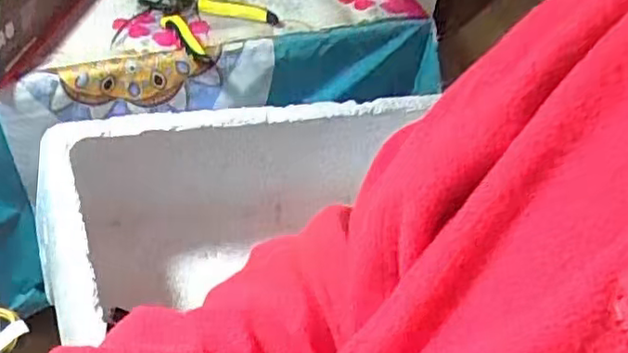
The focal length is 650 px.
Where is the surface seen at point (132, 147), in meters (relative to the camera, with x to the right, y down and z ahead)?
(-0.187, -0.031, 0.656)

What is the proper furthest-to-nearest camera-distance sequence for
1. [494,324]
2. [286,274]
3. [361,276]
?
[286,274] > [361,276] > [494,324]

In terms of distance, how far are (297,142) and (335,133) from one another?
0.146 ft

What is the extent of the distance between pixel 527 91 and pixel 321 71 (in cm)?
55.9

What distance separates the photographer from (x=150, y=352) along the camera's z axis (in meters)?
0.245

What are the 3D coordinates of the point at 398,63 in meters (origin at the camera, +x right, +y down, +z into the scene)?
(0.100, -0.139, 0.867)

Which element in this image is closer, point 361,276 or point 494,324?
point 494,324

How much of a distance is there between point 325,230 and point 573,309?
17.0 cm

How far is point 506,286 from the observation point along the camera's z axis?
0.245m

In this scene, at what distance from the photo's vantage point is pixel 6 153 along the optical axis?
72.4 centimetres

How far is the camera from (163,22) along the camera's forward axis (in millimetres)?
757

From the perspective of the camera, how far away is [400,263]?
0.288 meters

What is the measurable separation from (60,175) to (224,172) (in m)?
0.222

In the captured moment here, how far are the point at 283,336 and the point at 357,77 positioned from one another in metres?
0.566

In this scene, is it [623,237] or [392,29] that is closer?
[623,237]

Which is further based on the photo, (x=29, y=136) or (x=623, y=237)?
(x=29, y=136)

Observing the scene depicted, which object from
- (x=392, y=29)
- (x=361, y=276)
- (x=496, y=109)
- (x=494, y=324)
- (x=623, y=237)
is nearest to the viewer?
(x=623, y=237)

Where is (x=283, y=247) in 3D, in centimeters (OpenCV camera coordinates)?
(-1.8, 4.1, 37.8)

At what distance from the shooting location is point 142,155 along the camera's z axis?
2.236 feet

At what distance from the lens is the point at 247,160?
2.513 feet

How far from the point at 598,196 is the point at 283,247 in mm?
185

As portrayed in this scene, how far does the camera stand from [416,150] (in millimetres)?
301

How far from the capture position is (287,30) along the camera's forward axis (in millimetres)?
792
